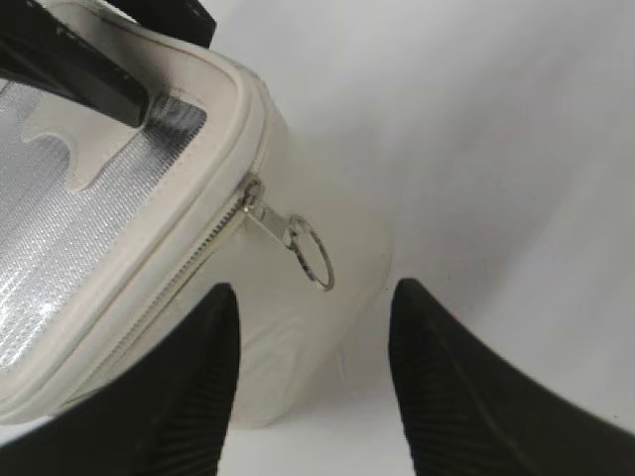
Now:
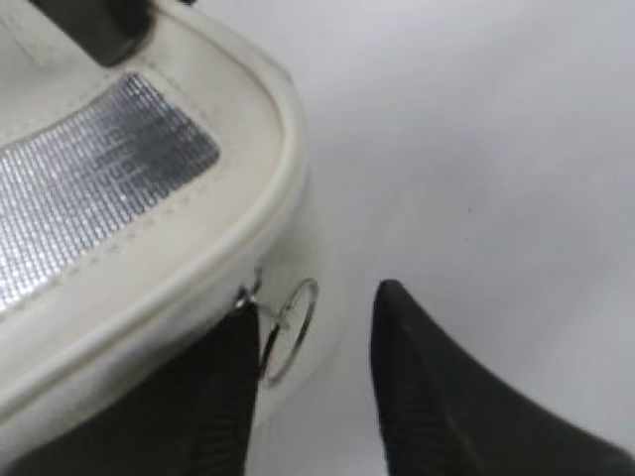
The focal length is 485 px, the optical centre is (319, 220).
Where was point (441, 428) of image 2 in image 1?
on the gripper
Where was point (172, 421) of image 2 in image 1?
on the gripper
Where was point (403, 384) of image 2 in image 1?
on the gripper
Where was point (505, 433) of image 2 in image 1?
on the gripper
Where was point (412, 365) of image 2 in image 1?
on the gripper
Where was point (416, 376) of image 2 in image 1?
on the gripper
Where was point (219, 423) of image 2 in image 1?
on the gripper
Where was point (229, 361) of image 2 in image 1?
on the gripper
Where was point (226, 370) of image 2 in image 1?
on the gripper
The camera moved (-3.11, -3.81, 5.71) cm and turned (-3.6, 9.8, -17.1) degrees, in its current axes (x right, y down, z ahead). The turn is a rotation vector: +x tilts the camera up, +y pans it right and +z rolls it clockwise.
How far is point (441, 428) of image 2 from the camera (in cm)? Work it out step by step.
In image 1: it moves with the camera, so can't triangulate
Estimated depth: about 6.7 cm
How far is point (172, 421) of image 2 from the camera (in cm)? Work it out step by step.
In image 1: it moves with the camera, so can't triangulate
Estimated depth: about 6.7 cm
